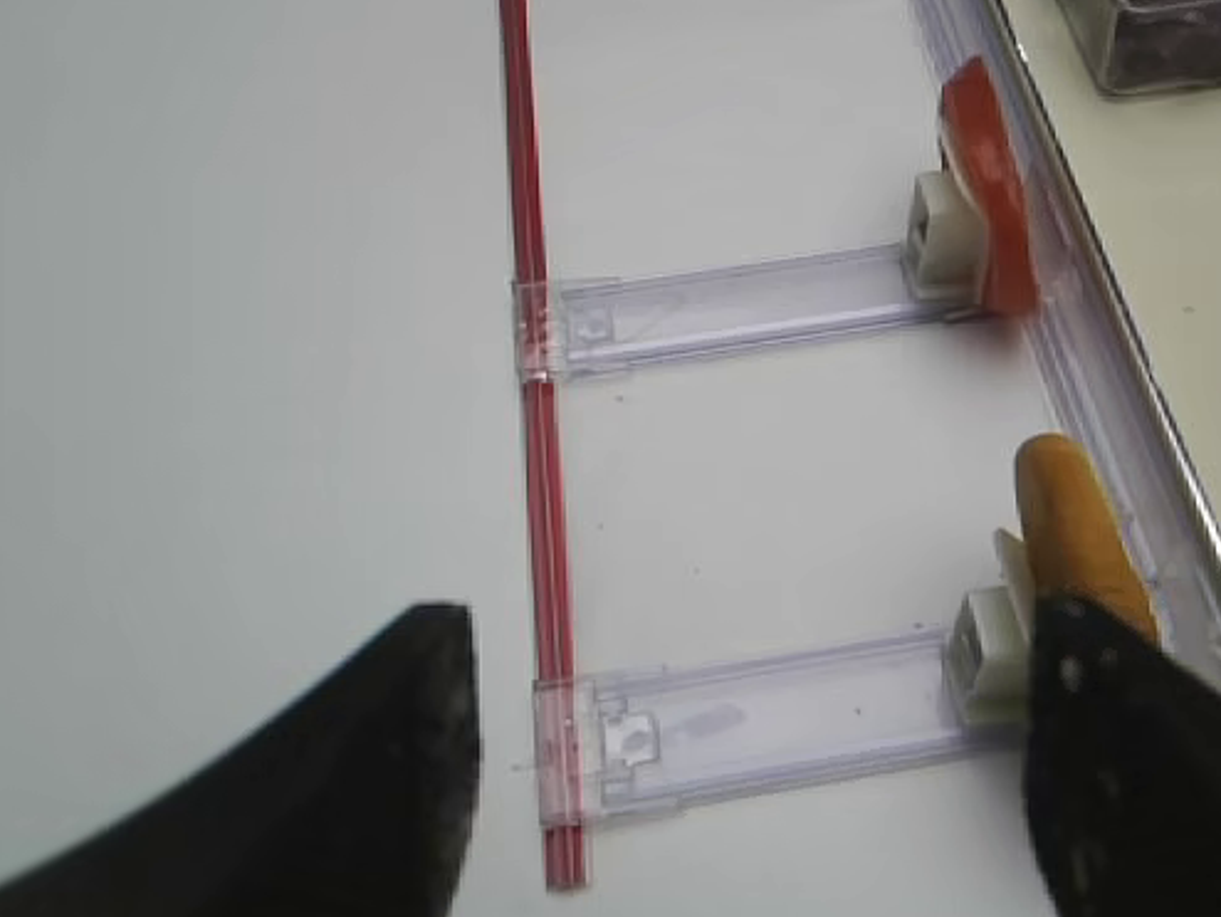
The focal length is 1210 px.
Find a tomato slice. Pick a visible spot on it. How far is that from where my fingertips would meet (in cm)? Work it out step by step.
Where the fingertips would meet: at (754, 685), depth: about 12.1 cm
Tomato slice: at (970, 109), depth: about 36.9 cm
Forward = object depth - fingertip depth = 36.9 - 12.1 = 24.8 cm
Right of the fingertips: about 6.8 cm
Down from the fingertips: about -11.8 cm
Distance = sqrt(forward^2 + right^2 + down^2) = sqrt(24.8^2 + 6.8^2 + (-11.8)^2) = 28.3 cm
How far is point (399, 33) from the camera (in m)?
0.491
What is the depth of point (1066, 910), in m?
0.109
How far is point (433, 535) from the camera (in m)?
0.366
